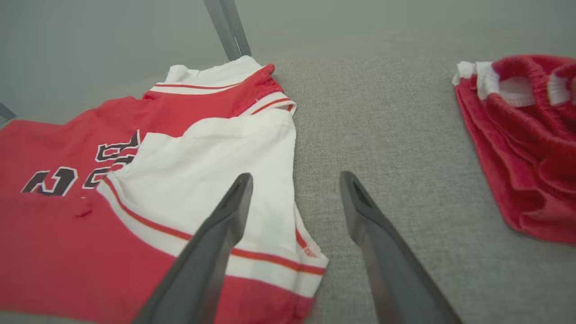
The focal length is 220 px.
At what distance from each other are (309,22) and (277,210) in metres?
0.615

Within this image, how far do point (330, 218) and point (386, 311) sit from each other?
7.4cm

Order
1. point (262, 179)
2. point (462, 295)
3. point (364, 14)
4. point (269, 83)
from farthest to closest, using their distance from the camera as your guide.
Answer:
point (364, 14), point (269, 83), point (262, 179), point (462, 295)

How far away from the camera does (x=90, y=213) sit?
0.565 ft

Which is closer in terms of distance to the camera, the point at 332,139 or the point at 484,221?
the point at 484,221

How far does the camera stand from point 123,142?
0.227 meters

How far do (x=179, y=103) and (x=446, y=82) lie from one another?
0.264m

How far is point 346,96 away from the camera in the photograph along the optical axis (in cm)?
20.8

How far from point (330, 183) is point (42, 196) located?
0.866 feet

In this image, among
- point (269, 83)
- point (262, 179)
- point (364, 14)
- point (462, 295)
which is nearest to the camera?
point (462, 295)

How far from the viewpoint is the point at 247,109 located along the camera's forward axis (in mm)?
204

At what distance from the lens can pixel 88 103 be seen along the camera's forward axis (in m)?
0.369

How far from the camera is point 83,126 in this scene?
0.858ft

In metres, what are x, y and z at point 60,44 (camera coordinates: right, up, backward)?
(-0.697, 0.354, -0.646)

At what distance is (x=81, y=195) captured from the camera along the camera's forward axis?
0.190 metres

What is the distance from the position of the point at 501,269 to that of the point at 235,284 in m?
0.131

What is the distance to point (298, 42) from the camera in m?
0.638

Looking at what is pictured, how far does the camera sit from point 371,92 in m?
0.205

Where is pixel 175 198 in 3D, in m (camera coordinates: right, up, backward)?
(-0.077, -0.027, -0.152)

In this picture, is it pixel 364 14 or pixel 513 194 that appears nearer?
pixel 513 194

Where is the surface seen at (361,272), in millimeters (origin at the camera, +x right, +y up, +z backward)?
(38, -58, -113)

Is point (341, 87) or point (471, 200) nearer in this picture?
point (471, 200)

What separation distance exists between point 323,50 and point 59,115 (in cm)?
44.6
